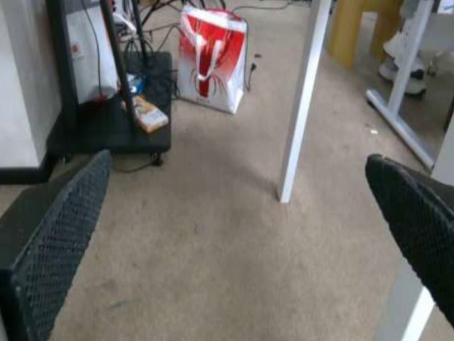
check: width of the red-and-white bag seen at <212, 36> < 0.1 metres?
[A] No
[B] Yes
-> A
Give me the depth of the red-and-white bag seen at <212, 36>.
[A] 0.7 metres
[B] 1.3 metres
[C] 0.2 metres
[D] 0.4 metres
-> B
